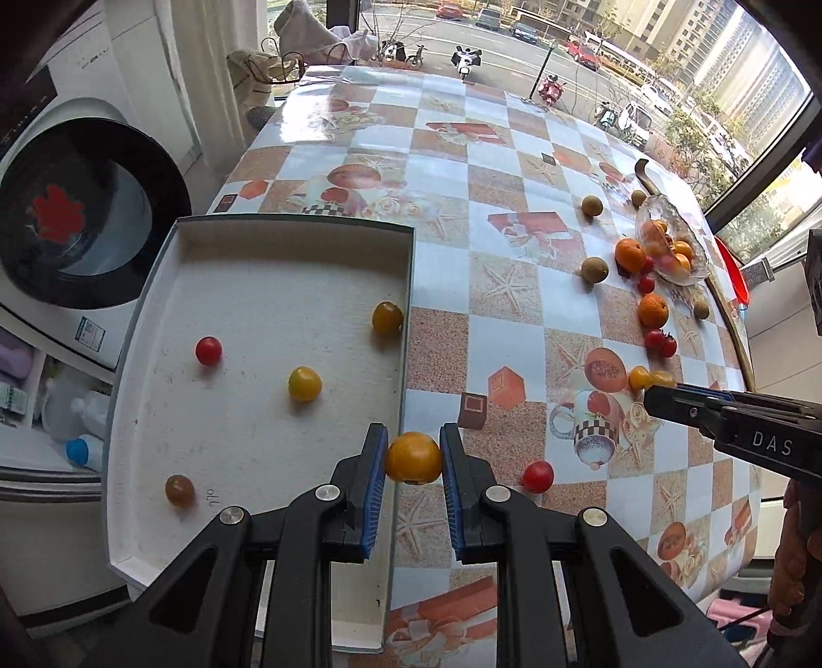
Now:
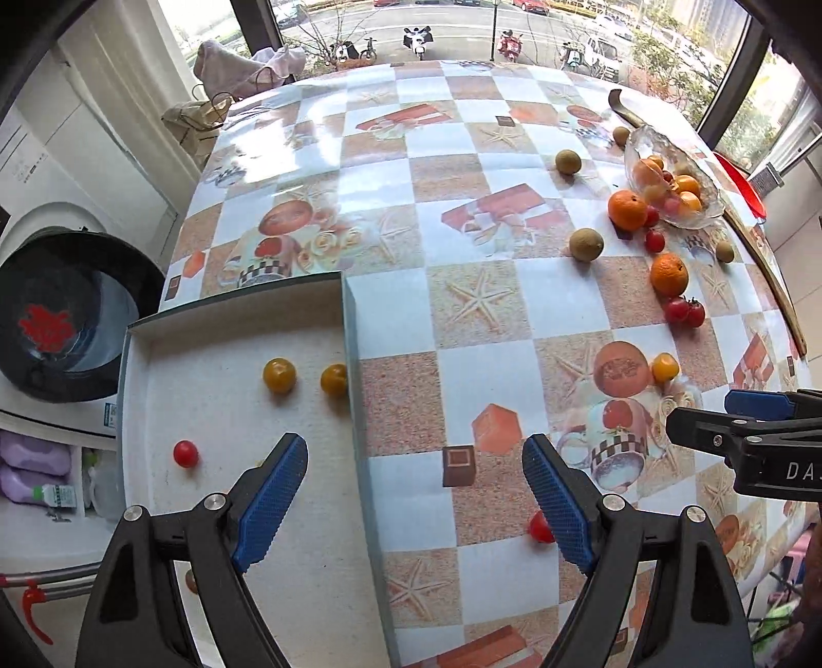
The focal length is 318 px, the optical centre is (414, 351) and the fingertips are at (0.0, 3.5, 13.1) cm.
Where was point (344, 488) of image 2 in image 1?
[371, 412]
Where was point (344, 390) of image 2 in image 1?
[394, 323]
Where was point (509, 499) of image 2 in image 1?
[508, 449]
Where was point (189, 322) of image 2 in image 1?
[244, 233]
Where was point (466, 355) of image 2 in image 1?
[491, 325]
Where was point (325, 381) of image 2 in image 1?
[375, 315]
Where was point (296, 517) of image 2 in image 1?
[317, 432]
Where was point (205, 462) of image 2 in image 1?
[227, 364]
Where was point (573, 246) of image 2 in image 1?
[584, 268]
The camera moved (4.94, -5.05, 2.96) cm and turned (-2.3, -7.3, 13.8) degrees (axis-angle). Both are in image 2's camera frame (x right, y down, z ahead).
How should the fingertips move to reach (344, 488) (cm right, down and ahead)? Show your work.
In image 1: (371, 412)
Lens distortion: too large to triangulate
Depth ≈ 17.8 cm
Right of the camera ≈ -4.2 cm
Down from the camera ≈ 8.4 cm
From the fingertips = (right, down, depth) - fingertips = (-4.2, 8.4, 17.8) - (0.0, 3.5, 13.1) = (-4.2, 4.9, 4.7) cm
If I closed now, would that point be between the fingertips? no
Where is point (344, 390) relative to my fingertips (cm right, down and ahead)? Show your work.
In image 1: (394, 323)
Lens distortion: small
With the camera's turn undone = (394, 323) rotated by (2.3, 7.3, -13.8) degrees = (427, 311)
Disparity in x = 427 - 344 = 83 px
Pixels from centre = 427 - 414 = 13 px
Depth = (focal length · move right - pixels from centre · move ahead) / disparity = (318 · 4.94 - 13 · 2.96) / 83 = (1570.92 - 38.48) / 83 = 1532.44 / 83 = 18.5 cm
Right of the camera = (x - centre x) · depth / focal length = (344 - 414) · 18.5 / 318 = -4.1 cm
Down from the camera = (y - centre y) · depth / focal length = (390 - 351) · 18.5 / 318 = 2.3 cm
From the fingertips = (right, down, depth) - fingertips = (-4.1, 2.3, 18.5) - (0.0, 3.5, 13.1) = (-4.1, -1.2, 5.4) cm
If I closed now, would that point be between the fingertips? no
